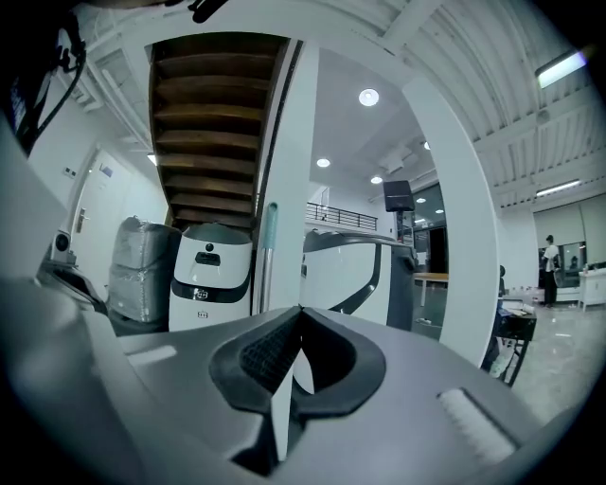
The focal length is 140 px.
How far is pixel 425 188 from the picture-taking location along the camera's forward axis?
5.013 metres

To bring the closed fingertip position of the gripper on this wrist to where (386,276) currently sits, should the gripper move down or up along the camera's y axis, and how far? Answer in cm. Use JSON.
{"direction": "down", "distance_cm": 14.4}

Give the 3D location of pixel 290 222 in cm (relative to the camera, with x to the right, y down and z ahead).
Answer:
(-2.8, -2.7, 29.7)

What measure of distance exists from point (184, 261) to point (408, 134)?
6.504 m

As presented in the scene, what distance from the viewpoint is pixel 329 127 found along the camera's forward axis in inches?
167.10

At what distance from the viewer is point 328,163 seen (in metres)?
5.820

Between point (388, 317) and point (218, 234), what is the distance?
1111 millimetres

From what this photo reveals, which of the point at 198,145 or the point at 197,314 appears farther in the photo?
the point at 198,145

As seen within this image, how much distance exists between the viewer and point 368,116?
11.574ft

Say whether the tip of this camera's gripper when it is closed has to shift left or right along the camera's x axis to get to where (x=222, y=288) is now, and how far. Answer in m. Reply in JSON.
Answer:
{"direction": "left", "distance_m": 0.508}

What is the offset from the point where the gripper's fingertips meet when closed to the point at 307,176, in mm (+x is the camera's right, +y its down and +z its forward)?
(16, -191, 217)

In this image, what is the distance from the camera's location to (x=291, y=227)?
29.6cm

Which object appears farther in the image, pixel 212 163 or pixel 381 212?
pixel 381 212

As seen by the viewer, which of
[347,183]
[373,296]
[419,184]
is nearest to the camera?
[373,296]

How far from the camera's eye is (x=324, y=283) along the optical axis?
618mm

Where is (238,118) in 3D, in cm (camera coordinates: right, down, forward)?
(-59.0, -104.8, 100.9)

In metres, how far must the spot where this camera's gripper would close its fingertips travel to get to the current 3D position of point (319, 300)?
0.556

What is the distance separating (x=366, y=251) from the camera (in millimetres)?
623

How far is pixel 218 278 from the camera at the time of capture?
807mm

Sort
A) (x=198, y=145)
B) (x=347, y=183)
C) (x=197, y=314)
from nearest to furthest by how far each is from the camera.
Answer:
(x=197, y=314) < (x=198, y=145) < (x=347, y=183)

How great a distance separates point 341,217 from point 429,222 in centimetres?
395.0

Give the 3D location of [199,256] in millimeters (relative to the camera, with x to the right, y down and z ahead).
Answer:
(-663, 134, 786)

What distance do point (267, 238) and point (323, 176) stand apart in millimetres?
6872

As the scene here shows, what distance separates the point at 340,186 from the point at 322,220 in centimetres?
205.7

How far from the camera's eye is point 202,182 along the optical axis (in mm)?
1457

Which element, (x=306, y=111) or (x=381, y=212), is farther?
(x=381, y=212)

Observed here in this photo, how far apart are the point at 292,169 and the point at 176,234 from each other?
150.0 centimetres
